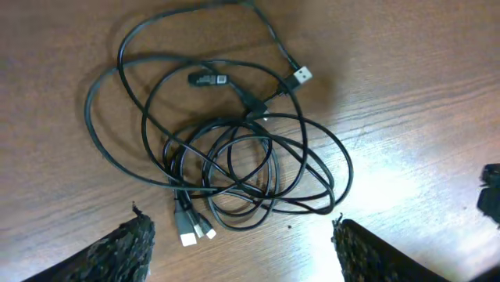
How far do the fingertips need to slide left or right to match up with the silver plug located at (301, 76)?
A. 4.9cm left
B. 4.9cm right
Answer: B
How far is it, along the gripper's heading, from the fingertips to the silver plug located at (301, 76)?
A. 37.7cm
B. 18.0cm
Answer: B
Vertically, in the gripper's view, how far is the silver plug located at (301, 76) from the jaws' center line?
Answer: 2.0cm up.
